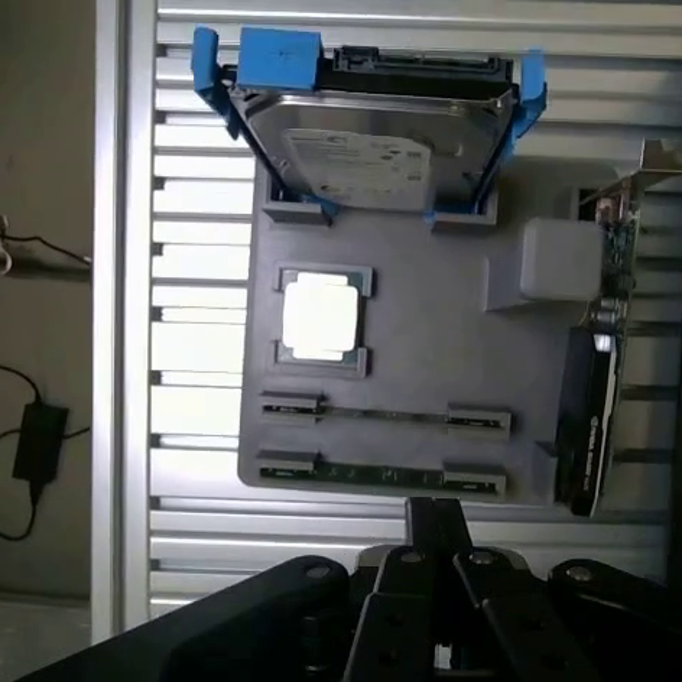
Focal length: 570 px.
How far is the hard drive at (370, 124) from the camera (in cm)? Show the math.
Real size ≈ 11.2 cm
Edge pixels: (216, 110), (517, 138)
Apparent size = √((517 − 216)² + (138 − 110)²) = 302 px
Depth = focal length × real size / apparent size = 570 × 11.2 / 302 = 21.1 cm
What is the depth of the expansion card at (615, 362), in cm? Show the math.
Real size ≈ 13.9 cm
Edge pixels: (604, 478), (635, 173)
Apparent size = √((635 − 604)² + (478 − 173)²) = 307 px
Depth = focal length × real size / apparent size = 570 × 13.9 / 307 = 25.8 cm
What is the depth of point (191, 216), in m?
0.351
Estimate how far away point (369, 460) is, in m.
0.346
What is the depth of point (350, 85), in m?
0.190
